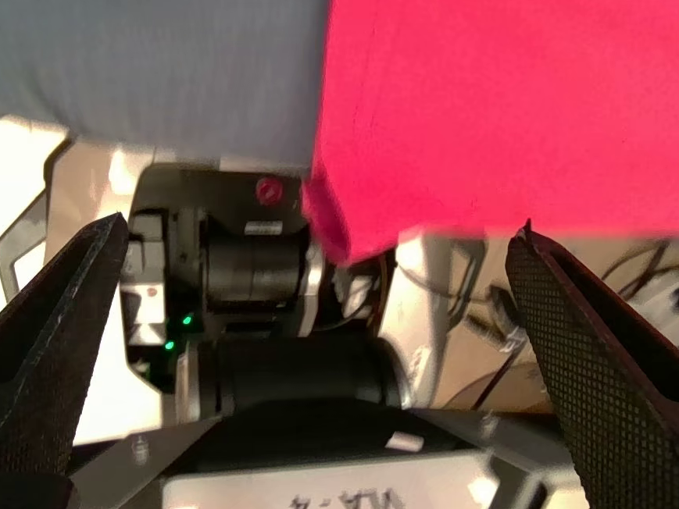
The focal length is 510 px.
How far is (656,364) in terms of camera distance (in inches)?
3.57

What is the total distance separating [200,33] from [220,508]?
0.232m

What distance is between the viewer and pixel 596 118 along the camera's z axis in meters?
0.201

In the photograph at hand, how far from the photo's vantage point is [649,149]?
0.216 metres

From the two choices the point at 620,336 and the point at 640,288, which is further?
the point at 640,288

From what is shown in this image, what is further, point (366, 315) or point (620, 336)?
point (366, 315)

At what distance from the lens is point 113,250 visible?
107 mm

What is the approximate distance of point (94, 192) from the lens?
0.486 m

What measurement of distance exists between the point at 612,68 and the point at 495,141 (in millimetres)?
44

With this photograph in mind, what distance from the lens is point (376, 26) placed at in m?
0.157

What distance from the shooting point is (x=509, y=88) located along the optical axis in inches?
7.27

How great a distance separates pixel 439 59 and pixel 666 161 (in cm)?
11.3

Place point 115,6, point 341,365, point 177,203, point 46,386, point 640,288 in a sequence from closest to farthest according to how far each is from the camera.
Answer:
1. point 46,386
2. point 115,6
3. point 341,365
4. point 177,203
5. point 640,288

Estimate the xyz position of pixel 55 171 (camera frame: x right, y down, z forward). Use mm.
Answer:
(-287, -84, 482)

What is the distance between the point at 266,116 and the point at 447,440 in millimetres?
234

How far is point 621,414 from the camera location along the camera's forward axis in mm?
85

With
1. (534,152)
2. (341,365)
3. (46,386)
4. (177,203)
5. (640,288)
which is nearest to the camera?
(46,386)

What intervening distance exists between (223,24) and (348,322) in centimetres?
57.5

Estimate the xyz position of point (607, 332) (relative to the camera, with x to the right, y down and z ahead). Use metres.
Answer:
(0.045, 0.013, 0.093)

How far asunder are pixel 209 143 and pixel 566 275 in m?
0.133

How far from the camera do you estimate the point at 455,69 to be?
0.175 m

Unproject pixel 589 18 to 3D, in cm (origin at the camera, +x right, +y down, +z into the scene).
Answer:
(8.0, -7.7, 17.6)

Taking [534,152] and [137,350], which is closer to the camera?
[534,152]
